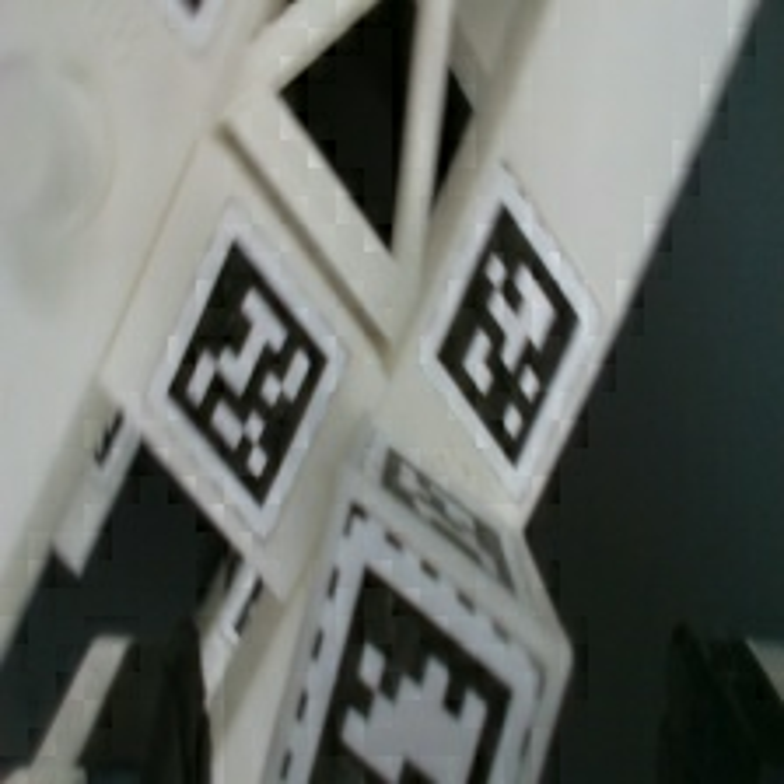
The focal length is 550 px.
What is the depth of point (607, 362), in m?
0.209
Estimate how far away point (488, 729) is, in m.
0.069
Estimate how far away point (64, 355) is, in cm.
9.5
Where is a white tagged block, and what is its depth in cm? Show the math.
Pixel: (421, 656)
Edge pixels: (308, 607), (565, 673)
Size in the image = √((565 − 308)² + (673 − 607)²) = 265 px
True size ≈ 3.3 cm
Distance = focal length × true size ÷ size in the image = 550 × 3.3 ÷ 265 = 6.8 cm
